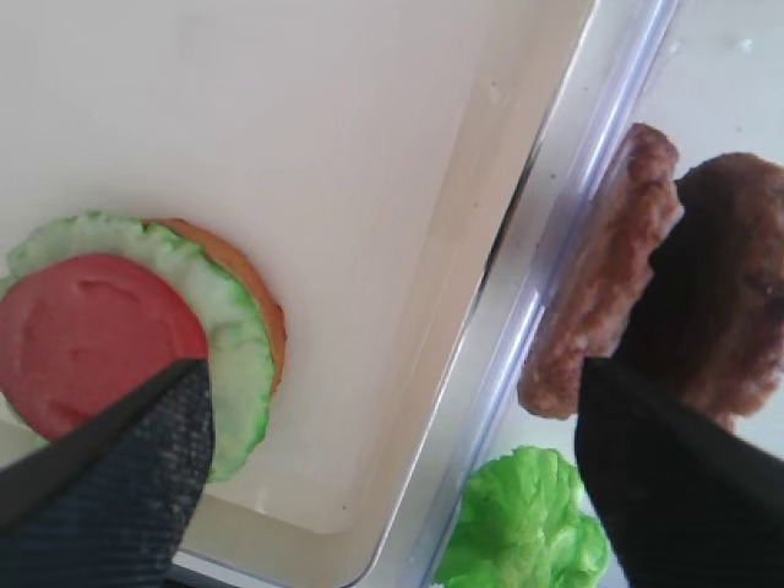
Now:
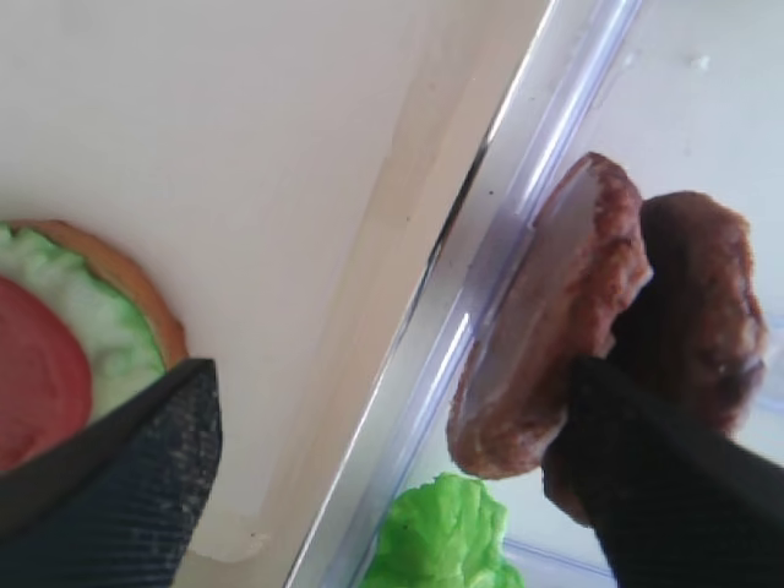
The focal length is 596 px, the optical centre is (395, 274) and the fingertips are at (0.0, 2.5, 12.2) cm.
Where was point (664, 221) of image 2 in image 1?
[712, 178]
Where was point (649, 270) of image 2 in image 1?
[680, 207]
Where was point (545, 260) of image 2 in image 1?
[596, 219]
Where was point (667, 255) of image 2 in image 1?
[716, 207]
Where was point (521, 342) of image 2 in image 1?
[570, 283]
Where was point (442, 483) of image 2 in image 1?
[520, 454]
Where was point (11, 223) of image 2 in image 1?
[142, 221]
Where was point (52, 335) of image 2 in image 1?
[176, 312]
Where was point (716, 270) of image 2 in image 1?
[759, 209]
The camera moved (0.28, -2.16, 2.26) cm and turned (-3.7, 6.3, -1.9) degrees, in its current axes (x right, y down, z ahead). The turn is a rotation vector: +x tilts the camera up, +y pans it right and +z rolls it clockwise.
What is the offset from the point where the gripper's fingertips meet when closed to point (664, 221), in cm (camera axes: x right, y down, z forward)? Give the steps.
In image 1: (712, 178)
Lens distortion: small
With the camera's turn undone = (712, 178) rotated by (3.7, -6.3, 1.9) degrees = (639, 153)
Disparity in y = 153 − 221 = -68 px
Pixels from centre = 153 − 274 = -121 px
Depth = (focal length × move down − pixels from centre × move ahead) ÷ disparity = (596 × (-2.16) − (-121) × 2.26) ÷ (-68) = (-1287.36 − (-273.46)) ÷ (-68) = -1013.9 ÷ (-68) = 14.9 cm
Right of the camera = (x − centre x) × depth ÷ focal length = (664 − 395) × 14.9 ÷ 596 = 6.7 cm
Down from the camera = (y − centre y) × depth ÷ focal length = (221 − 274) × 14.9 ÷ 596 = -1.3 cm
Offset = (right, down, depth) − fingertips = (6.7, -1.3, 14.9) − (0.0, 2.5, 12.2) = (6.7, -3.8, 2.7) cm
Would closing now pinch that exact spot? no
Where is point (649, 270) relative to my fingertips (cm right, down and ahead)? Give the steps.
In image 1: (680, 207)
Lens distortion: small
With the camera's turn undone = (680, 207) rotated by (3.7, -6.3, 1.9) degrees = (608, 180)
Disparity in y = 180 − 270 = -90 px
Pixels from centre = 180 − 274 = -94 px
Depth = (focal length × move down − pixels from centre × move ahead) ÷ disparity = (596 × (-2.16) − (-94) × 2.26) ÷ (-90) = (-1287.36 − (-212.44)) ÷ (-90) = -1074.92 ÷ (-90) = 11.9 cm
Right of the camera = (x − centre x) × depth ÷ focal length = (649 − 395) × 11.9 ÷ 596 = 5.1 cm
Down from the camera = (y − centre y) × depth ÷ focal length = (270 − 274) × 11.9 ÷ 596 = -0.1 cm
Offset = (right, down, depth) − fingertips = (5.1, -0.1, 11.9) − (0.0, 2.5, 12.2) = (5.1, -2.6, -0.3) cm
Would closing now pinch that exact spot? no
